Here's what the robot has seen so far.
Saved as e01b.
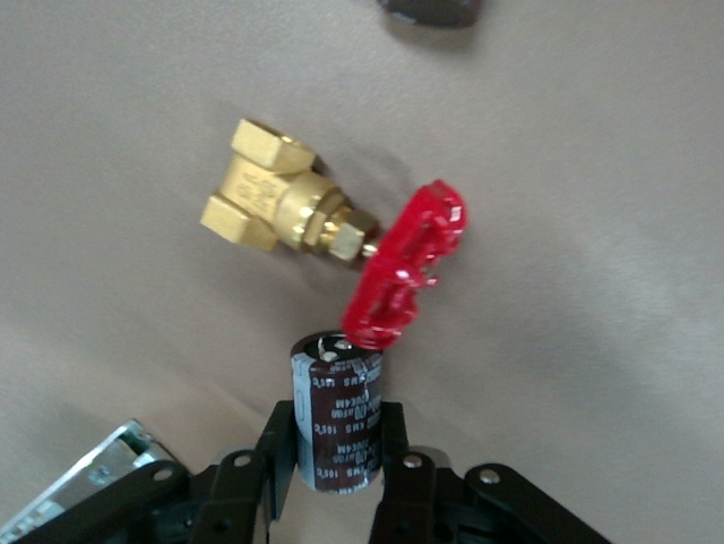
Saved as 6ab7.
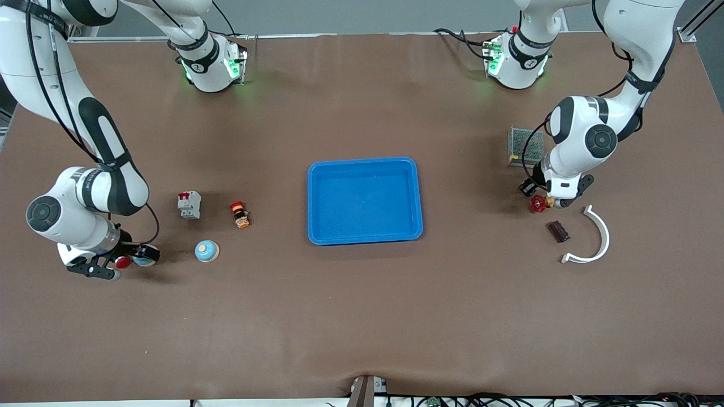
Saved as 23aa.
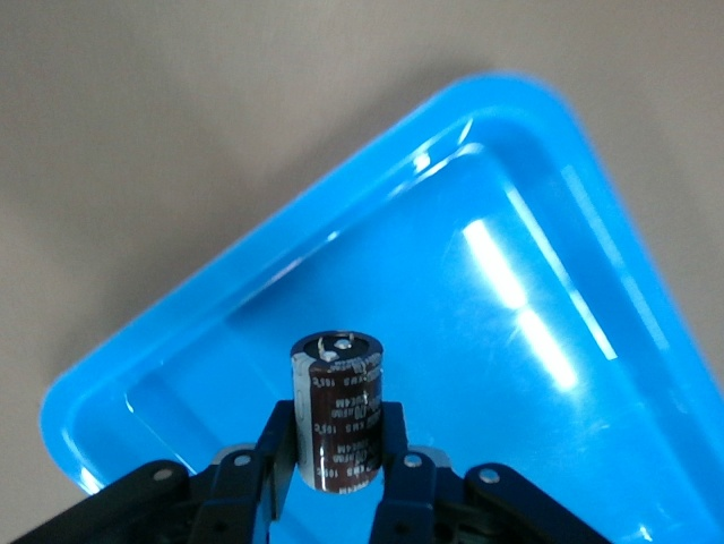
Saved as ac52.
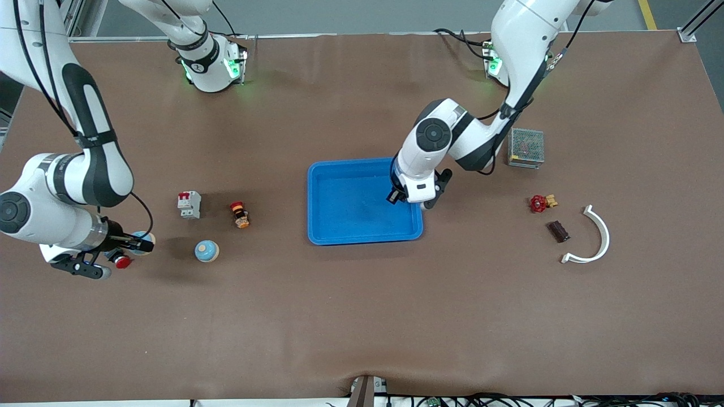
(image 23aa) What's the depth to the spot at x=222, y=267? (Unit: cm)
approx. 16.6 cm

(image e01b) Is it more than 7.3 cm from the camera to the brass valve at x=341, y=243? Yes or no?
yes

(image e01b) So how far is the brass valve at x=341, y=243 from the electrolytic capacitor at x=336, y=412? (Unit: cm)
approx. 5.3 cm

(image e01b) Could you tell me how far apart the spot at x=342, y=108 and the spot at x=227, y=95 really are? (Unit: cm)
approx. 3.8 cm

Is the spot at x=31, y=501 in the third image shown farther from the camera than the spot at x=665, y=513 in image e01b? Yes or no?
yes

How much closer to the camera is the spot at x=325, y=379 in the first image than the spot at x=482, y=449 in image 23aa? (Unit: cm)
9.5 cm

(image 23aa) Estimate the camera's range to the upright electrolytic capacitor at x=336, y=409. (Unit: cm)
approx. 13.4 cm

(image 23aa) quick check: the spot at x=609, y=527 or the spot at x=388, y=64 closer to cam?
the spot at x=388, y=64

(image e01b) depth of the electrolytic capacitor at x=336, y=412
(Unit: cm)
approx. 13.7 cm

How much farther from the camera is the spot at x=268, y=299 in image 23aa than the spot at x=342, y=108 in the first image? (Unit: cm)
6.3 cm

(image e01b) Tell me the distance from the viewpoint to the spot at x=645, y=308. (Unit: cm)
approx. 15.0 cm

